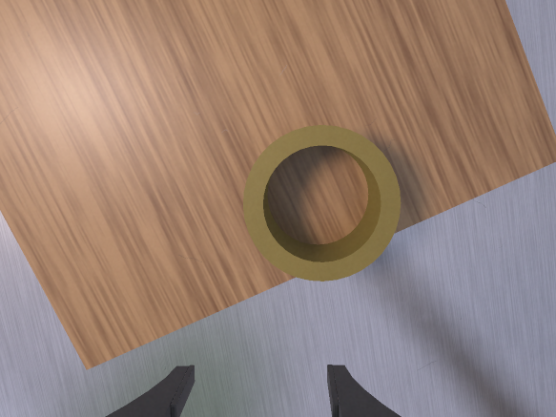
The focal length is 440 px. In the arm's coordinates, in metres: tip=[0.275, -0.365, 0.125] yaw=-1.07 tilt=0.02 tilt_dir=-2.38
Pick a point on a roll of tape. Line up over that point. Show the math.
Roll of tape: at (343, 249)
Spot straight below the gripper: (278, 247)
Offset right in the picture ≈ 0.045 m
Offset up in the picture ≈ -0.006 m
Picture right, in the arm's axes = (cos(yaw), sin(yaw)) = (cos(-1.07), sin(-1.07)) = (0.480, -0.877)
Picture up, in the arm's axes = (-sin(yaw), cos(yaw)) = (0.877, 0.480)
Move = offset right × picture right + offset up × picture up = 0.045 × (0.480, -0.877) + (-0.006) × (0.877, 0.480) = (0.016, -0.042) m
Goal = tip + move = (0.275, -0.365) + (0.016, -0.042) = (0.291, -0.407) m
Length of the move = √(0.016² + (-0.042)²) = 0.045 m
Lined up before moving (within 0.02 m)? 0.045 ≥ 0.02, so no
